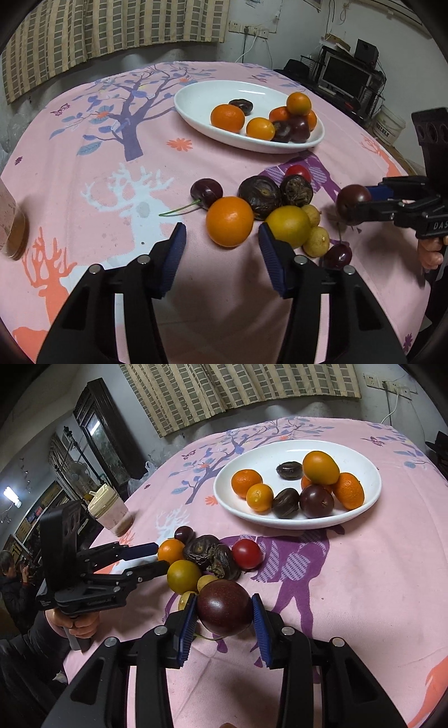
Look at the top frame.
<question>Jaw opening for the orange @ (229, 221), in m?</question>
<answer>0.035</answer>
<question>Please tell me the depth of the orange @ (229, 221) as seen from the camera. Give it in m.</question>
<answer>0.118</answer>
